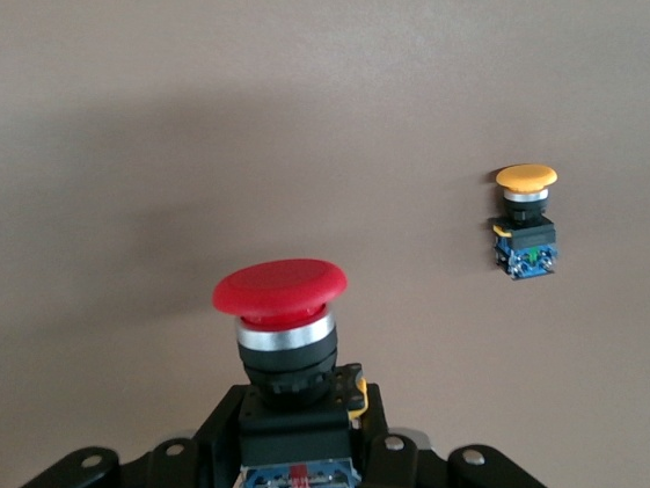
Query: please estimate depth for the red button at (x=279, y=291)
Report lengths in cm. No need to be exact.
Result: Roughly 12 centimetres from the viewpoint.
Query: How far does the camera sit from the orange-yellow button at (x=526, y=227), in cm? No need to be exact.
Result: 31 centimetres, roughly.
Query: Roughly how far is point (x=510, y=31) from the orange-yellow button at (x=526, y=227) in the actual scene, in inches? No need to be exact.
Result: Roughly 5 inches.
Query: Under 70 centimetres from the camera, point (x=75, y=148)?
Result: Yes
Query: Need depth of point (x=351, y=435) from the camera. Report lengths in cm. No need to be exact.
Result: Roughly 13 centimetres.
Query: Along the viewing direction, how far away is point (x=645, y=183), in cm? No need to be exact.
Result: Depth: 33 centimetres.
